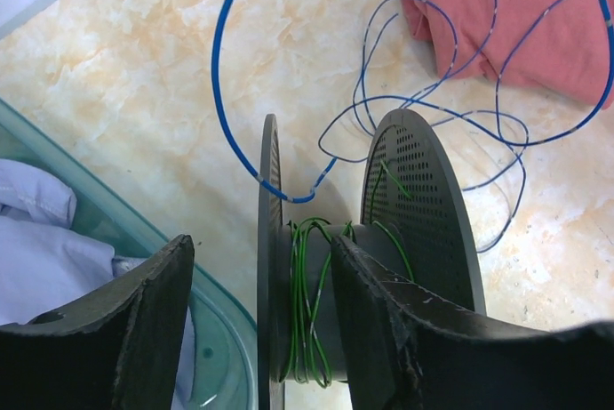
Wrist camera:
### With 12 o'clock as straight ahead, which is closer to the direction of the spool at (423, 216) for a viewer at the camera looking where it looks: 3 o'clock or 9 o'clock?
3 o'clock

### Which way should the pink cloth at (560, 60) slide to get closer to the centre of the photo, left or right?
left

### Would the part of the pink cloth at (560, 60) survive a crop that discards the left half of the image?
yes

